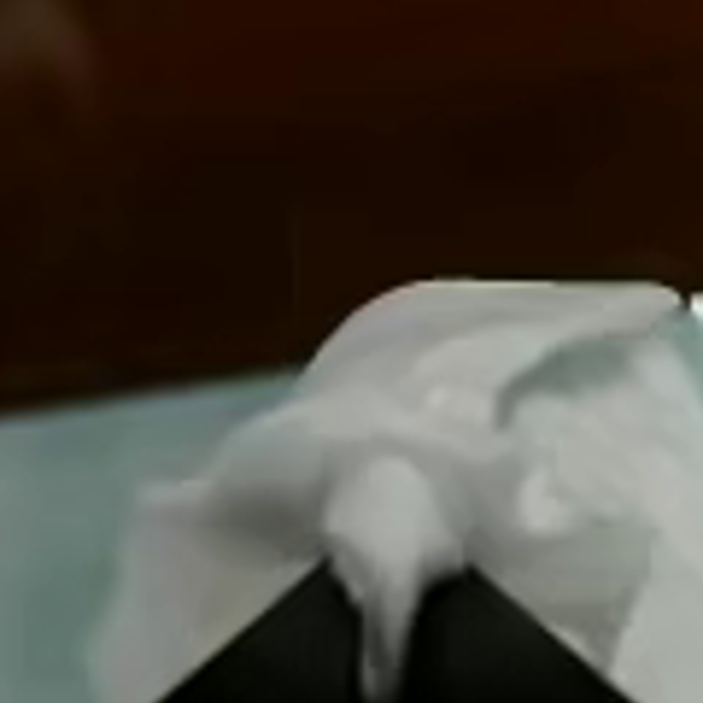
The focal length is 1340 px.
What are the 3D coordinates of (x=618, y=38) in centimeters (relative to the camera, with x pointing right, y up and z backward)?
(9.6, 11.3, -47.7)

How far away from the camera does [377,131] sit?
0.492 metres

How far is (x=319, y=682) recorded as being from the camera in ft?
0.481

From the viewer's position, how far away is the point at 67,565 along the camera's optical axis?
45.3 cm

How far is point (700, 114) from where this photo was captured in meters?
0.472

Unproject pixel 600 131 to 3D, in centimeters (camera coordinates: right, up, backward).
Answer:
(8.9, 7.9, -47.8)

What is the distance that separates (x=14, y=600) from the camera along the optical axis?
451mm

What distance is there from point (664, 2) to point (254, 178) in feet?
0.529

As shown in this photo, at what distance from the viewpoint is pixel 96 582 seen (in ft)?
1.468

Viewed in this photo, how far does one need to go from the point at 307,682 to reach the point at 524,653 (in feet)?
0.083

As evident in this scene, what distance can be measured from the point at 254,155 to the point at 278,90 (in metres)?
0.025

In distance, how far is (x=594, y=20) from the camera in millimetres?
477

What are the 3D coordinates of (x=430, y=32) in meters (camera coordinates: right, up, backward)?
(0.029, 0.116, -0.486)

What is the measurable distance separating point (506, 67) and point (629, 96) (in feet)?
0.149

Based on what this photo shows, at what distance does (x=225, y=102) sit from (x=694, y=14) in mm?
173

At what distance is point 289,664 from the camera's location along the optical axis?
149mm

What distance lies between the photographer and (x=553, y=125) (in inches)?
18.98

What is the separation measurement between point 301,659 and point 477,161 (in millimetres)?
354
